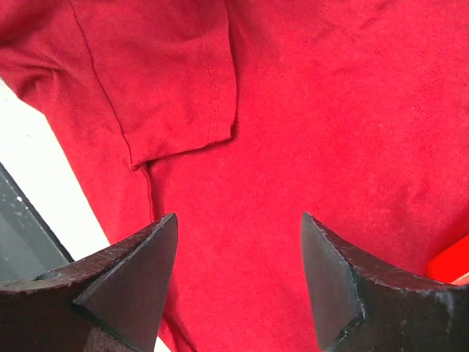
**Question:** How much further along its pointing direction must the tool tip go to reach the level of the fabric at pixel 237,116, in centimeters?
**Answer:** 14.2 centimeters

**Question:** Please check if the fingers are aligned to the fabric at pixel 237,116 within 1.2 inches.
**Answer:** Nope

